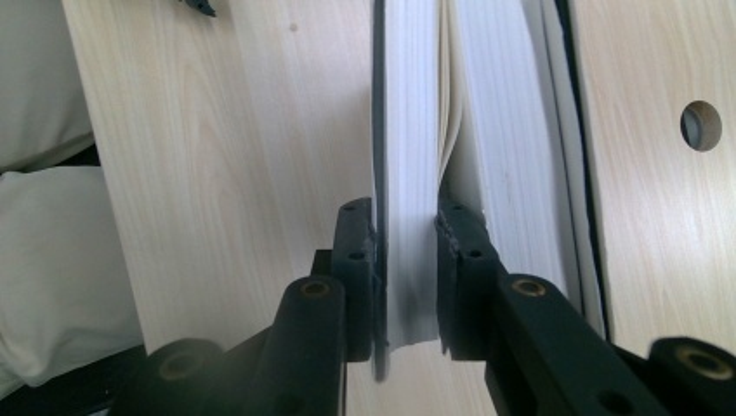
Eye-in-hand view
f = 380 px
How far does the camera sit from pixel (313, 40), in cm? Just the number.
29.0
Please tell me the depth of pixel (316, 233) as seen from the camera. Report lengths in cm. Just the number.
28.7
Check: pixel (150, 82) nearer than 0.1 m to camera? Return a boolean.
False
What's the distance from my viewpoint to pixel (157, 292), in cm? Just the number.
26.2
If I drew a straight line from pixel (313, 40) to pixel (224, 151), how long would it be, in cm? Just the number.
10.9
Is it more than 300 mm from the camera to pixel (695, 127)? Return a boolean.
True
